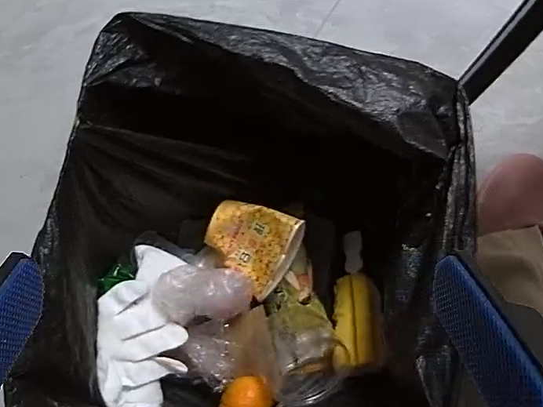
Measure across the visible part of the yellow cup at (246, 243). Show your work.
Physical size ≈ 9.2 cm
Opposite edges: (208, 223), (292, 267)
Apparent size = √((292 - 208)² + (267 - 223)²) = 95 px
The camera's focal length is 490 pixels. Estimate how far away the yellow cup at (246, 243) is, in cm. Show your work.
Distance from the camera = focal length · physical size / apparent size = 490 · 9.2 / 95 = 47.5 cm
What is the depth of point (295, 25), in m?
0.677
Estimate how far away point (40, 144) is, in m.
0.577
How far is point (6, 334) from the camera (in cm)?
8.7
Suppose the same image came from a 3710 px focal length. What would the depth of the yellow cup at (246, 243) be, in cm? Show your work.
Distance from the camera = focal length · physical size / apparent size = 3710 · 9.2 / 95 = 359.3 cm
